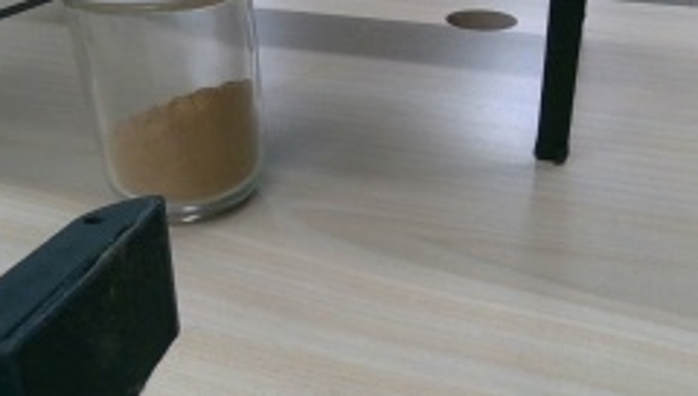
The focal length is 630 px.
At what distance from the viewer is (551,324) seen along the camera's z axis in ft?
0.70

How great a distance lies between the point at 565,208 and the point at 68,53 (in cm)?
34.3

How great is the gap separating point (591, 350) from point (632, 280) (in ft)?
0.14

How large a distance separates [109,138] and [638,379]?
0.21m

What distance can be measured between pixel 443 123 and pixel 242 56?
0.13 meters

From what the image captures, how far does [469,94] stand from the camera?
0.38 metres

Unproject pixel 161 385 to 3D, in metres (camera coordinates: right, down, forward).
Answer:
(-0.056, 0.056, 0.194)

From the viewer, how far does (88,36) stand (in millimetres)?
232

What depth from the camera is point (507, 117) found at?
35.0 centimetres

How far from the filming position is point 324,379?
0.20 metres

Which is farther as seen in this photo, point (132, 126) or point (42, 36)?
point (42, 36)

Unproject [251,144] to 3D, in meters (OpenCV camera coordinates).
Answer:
(-0.041, -0.023, 0.270)

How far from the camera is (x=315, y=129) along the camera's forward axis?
0.34 metres

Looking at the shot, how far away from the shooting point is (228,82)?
0.811 feet

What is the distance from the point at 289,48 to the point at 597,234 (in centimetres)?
26.5

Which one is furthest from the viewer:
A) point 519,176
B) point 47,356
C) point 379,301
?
point 519,176

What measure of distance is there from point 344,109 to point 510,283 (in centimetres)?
16.6

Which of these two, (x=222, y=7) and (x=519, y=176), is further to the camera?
(x=519, y=176)

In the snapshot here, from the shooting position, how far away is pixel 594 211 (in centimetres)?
27.0

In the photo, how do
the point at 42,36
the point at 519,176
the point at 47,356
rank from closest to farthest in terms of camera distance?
the point at 47,356 < the point at 519,176 < the point at 42,36

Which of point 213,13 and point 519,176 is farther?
point 519,176

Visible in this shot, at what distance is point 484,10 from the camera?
1.715ft

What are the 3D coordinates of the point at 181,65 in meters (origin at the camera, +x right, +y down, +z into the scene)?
(-0.061, -0.049, 0.235)
